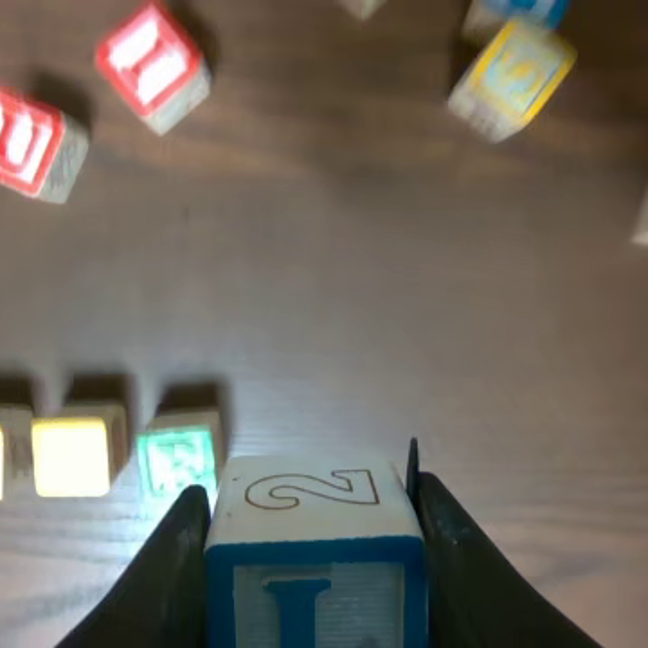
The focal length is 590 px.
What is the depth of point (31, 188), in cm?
21.7
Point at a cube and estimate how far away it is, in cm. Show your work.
Pixel: (314, 555)
Opposite edges: (206, 552), (422, 552)
Span in the image = 422 - 206 = 216 px
Real span ≈ 2.7 cm
Depth = focal length · real span / span in the image = 590 · 2.7 / 216 = 7.4 cm
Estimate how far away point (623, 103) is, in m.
0.250
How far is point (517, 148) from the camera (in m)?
0.251
